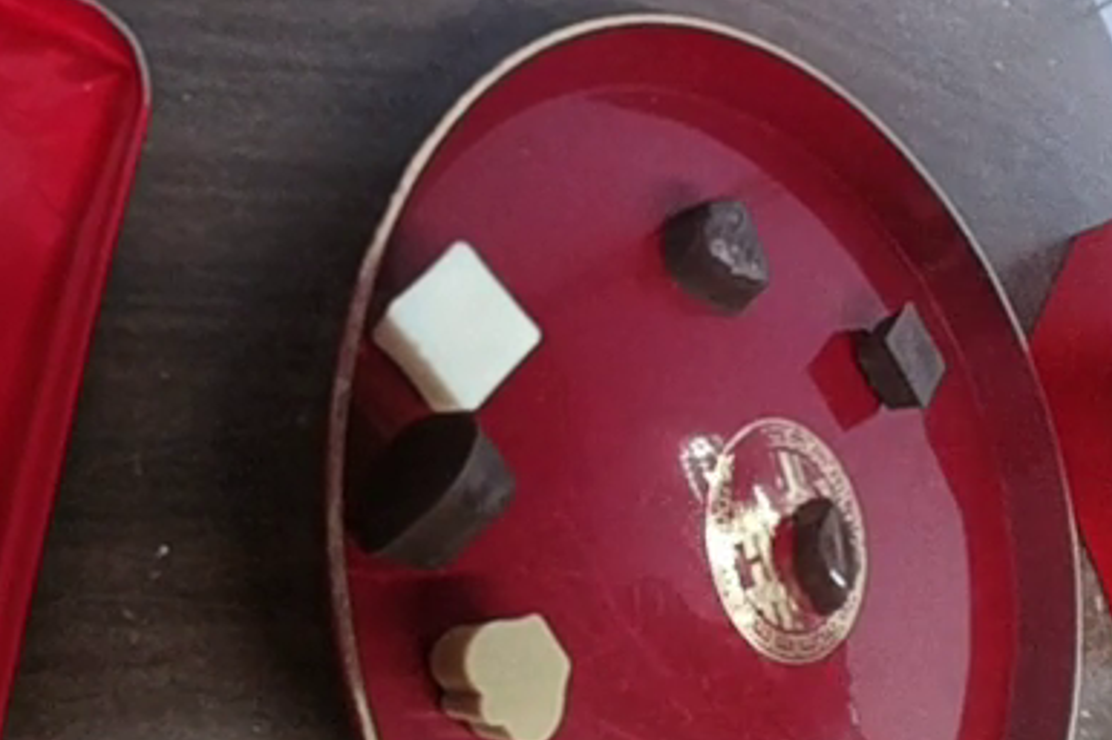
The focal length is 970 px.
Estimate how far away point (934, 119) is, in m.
0.400
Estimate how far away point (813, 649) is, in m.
0.253
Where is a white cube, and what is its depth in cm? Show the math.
Pixel: (456, 332)
Edge pixels: (414, 283), (499, 385)
Apparent span = √((499 − 414)² + (385 − 283)²) = 133 px
True span ≈ 2.7 cm
Depth = focal length × true span / apparent span = 970 × 2.7 / 133 = 19.7 cm
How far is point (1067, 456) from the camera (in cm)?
36.5
